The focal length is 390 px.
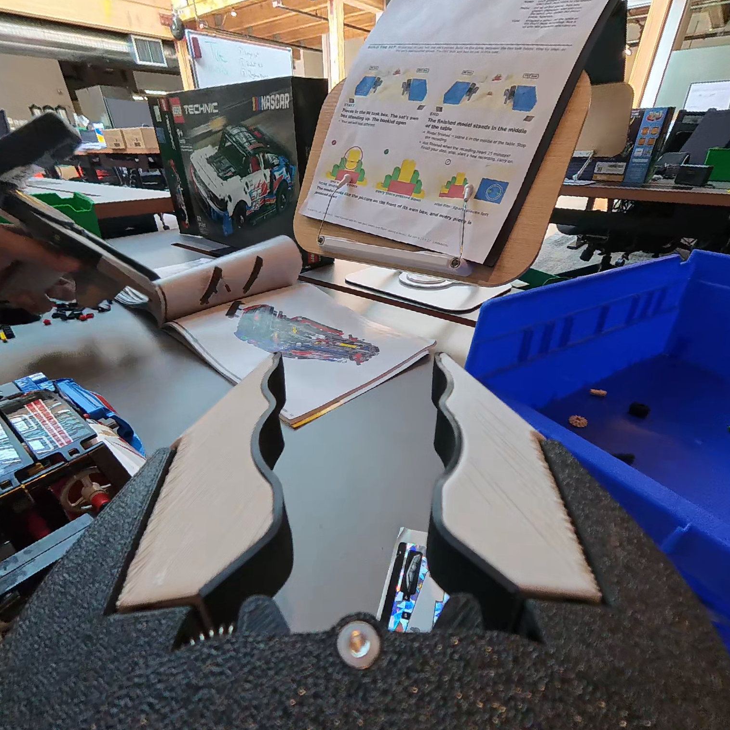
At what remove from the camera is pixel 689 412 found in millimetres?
318

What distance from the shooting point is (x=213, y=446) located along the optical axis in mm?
89

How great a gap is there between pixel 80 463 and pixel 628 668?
0.677ft

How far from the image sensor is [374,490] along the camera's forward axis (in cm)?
24.3

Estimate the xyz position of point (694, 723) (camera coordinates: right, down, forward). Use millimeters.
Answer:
(41, 44, 45)

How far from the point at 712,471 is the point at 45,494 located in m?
0.40

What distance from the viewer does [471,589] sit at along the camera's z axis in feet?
0.22

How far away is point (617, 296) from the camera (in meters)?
0.33

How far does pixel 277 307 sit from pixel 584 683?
1.534ft

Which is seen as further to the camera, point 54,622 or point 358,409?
point 358,409

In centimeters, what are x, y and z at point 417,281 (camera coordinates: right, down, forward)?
(7.9, -12.2, 59.9)

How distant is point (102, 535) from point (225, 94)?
0.79m

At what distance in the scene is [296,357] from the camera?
401mm

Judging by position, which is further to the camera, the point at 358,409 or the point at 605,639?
the point at 358,409

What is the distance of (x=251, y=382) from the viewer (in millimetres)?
116

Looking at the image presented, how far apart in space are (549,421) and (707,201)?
145.1 centimetres

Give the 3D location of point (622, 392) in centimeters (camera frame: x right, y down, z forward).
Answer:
(22.7, 2.6, 34.4)

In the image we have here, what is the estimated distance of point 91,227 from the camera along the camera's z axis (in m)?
0.65

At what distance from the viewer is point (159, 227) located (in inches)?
41.18

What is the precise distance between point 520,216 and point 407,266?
132 mm
